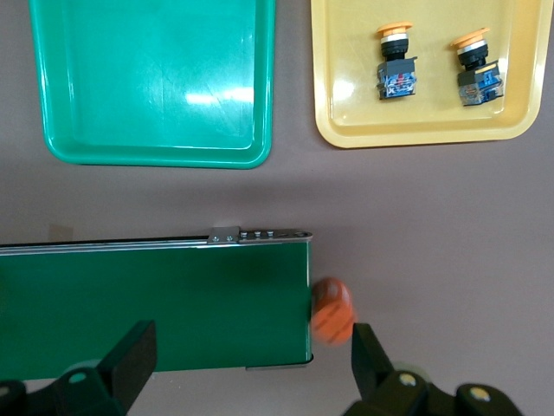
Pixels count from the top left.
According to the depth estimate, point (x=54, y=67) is 36.2 cm from the camera.
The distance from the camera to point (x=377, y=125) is 40.6 cm.
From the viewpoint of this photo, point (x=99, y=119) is 38.9 cm away.
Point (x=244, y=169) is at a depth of 41.1 cm.
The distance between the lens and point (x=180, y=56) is 38.0 cm.
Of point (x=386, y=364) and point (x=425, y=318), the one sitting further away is point (x=425, y=318).
